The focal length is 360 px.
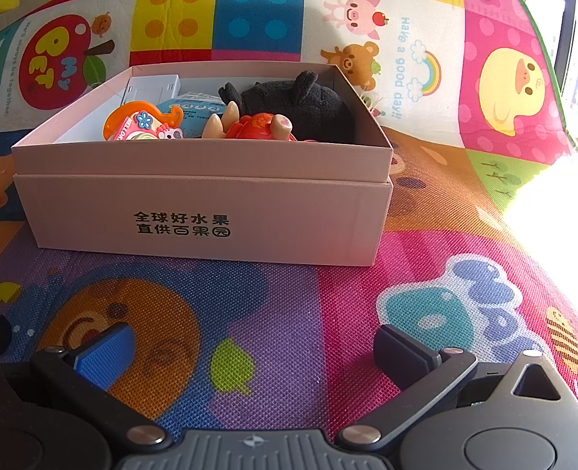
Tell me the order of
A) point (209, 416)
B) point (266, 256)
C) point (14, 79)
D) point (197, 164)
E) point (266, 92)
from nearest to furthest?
point (209, 416), point (197, 164), point (266, 256), point (266, 92), point (14, 79)

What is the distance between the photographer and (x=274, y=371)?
0.462 ft

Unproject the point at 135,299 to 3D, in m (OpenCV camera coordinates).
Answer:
(-0.074, 0.032, 0.165)

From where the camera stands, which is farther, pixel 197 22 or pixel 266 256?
pixel 197 22

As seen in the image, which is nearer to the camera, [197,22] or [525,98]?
[197,22]

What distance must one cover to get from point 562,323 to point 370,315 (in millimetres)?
123

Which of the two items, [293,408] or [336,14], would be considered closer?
[293,408]

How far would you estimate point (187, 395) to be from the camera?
0.421ft

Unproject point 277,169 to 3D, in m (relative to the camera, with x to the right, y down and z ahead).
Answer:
(-0.005, -0.029, 0.159)

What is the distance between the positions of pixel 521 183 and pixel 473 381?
1.203ft

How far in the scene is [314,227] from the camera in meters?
0.176

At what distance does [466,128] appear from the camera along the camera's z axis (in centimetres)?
39.9

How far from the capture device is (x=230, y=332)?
0.155 m

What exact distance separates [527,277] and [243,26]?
1.194ft

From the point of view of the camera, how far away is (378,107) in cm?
39.5

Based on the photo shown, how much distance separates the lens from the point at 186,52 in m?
0.363

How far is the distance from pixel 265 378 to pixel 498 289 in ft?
0.448

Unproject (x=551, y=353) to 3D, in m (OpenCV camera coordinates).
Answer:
(0.137, 0.059, 0.145)

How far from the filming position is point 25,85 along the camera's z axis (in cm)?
34.9

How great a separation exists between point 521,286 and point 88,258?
0.831 feet

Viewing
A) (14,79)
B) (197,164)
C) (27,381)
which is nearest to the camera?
(27,381)

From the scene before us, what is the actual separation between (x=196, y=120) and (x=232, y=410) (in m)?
0.191

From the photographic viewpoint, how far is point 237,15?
0.354 meters
